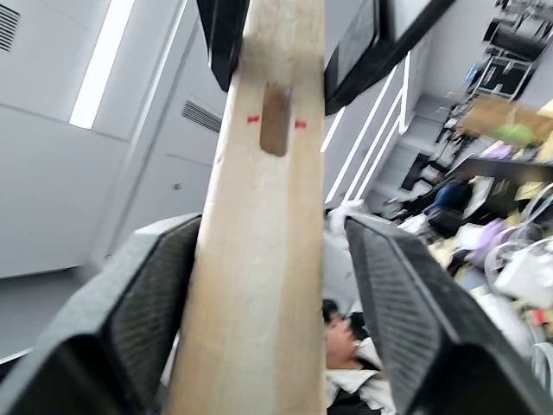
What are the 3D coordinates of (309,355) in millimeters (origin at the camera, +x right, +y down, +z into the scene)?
(9, 37, 69)

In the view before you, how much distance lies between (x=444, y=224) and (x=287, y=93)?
1.071 metres

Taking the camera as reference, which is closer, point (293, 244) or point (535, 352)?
point (293, 244)

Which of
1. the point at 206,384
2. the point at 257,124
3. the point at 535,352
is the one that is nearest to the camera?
the point at 206,384

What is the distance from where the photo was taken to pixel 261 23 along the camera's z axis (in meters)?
0.104

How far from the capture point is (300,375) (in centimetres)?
6.8

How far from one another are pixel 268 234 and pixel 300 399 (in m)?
0.043

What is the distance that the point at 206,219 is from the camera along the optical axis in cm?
7.7

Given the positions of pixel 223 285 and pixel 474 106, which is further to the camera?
pixel 474 106

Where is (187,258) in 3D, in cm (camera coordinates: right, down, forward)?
(-2.5, 1.3, 7.6)

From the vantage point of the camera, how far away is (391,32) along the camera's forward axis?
0.070 meters

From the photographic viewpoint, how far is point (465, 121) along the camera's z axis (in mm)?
1070

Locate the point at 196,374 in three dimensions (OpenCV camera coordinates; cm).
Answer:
(-1.9, 4.0, 6.5)

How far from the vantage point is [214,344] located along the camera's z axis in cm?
6.6

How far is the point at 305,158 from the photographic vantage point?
0.278 ft

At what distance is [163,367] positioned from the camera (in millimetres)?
64

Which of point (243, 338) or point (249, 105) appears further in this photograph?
point (249, 105)

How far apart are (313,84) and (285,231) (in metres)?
0.057

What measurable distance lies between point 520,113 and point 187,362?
1.355 metres

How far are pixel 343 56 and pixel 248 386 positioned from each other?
0.107 meters

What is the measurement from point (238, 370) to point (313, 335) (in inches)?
0.82

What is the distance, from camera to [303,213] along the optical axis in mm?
78

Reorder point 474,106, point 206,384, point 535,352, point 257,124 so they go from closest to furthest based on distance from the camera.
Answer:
point 206,384 < point 257,124 < point 535,352 < point 474,106
